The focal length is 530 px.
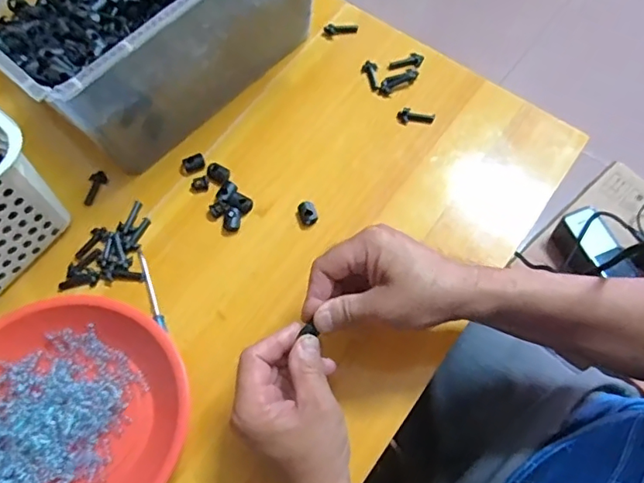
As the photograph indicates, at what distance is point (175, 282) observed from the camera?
47.3cm

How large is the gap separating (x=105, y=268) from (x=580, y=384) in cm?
44.7

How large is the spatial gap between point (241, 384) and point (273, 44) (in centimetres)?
35.2

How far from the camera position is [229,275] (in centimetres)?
47.8

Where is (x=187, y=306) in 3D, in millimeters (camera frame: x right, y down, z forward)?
(-115, 58, 464)

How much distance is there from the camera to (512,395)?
0.470 meters

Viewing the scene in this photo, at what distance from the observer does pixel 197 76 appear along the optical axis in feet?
1.633

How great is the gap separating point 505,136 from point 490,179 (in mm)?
52

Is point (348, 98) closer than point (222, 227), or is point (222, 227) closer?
point (222, 227)

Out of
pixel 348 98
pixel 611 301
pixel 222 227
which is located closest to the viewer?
pixel 611 301

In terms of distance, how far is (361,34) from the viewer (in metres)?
0.584

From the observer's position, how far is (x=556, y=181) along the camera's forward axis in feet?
1.715

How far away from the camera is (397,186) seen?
1.678 ft

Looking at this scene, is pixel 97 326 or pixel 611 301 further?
pixel 97 326

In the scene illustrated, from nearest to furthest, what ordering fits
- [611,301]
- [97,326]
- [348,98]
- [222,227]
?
[611,301] → [97,326] → [222,227] → [348,98]

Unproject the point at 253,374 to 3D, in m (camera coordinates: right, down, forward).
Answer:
(-0.047, 0.094, 0.365)

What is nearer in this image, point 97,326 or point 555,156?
point 97,326

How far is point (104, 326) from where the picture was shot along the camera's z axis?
45.0cm

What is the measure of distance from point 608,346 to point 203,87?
410 mm

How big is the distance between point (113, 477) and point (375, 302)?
0.247 meters

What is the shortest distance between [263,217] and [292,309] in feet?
0.307

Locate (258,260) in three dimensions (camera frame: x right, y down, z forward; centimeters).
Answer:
(-5.6, 1.9, 48.4)

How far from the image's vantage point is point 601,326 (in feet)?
1.173
